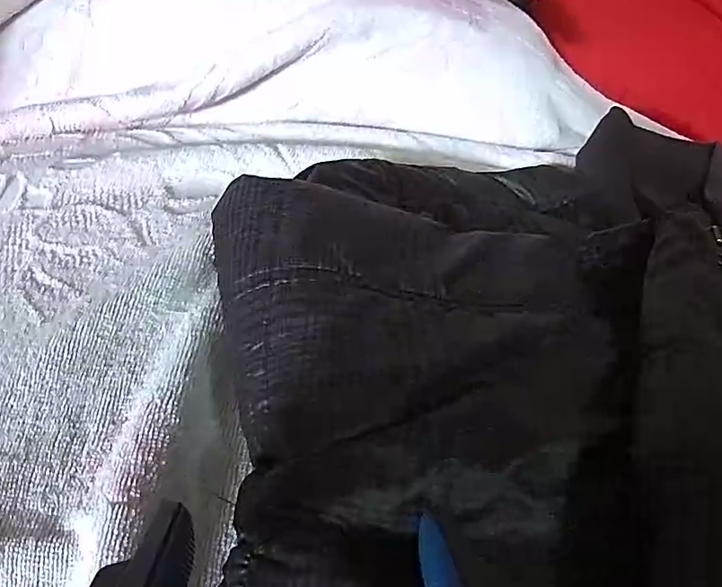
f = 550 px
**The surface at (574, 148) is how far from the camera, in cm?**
38.7

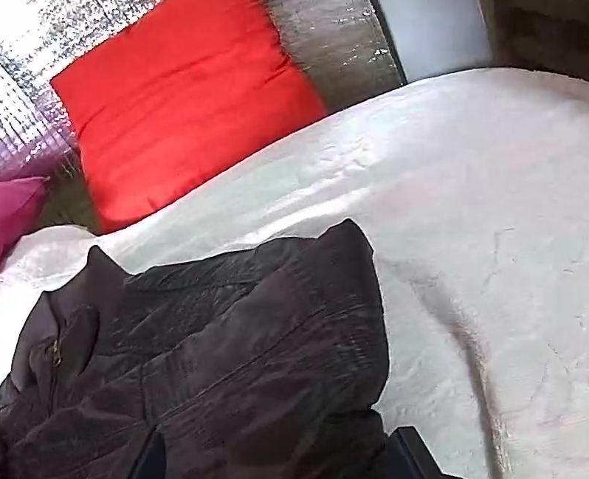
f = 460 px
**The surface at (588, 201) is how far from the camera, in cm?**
26.9

